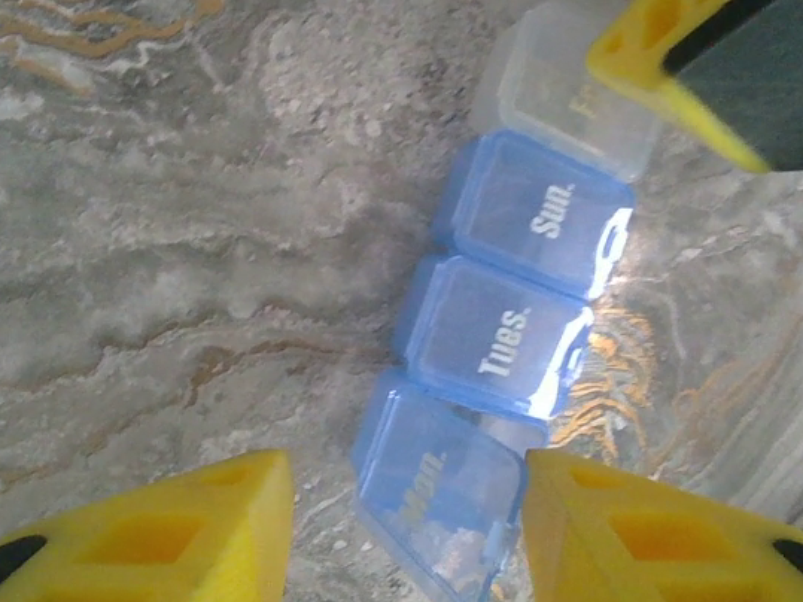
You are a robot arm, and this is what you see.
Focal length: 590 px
The pill organizer at column 511, row 307 lies ahead of the gripper tips, along the gripper axis, by 4.1 cm.
For the fingers to line up with the pill organizer at column 511, row 307, the hand should shift 2.2 cm to the right.
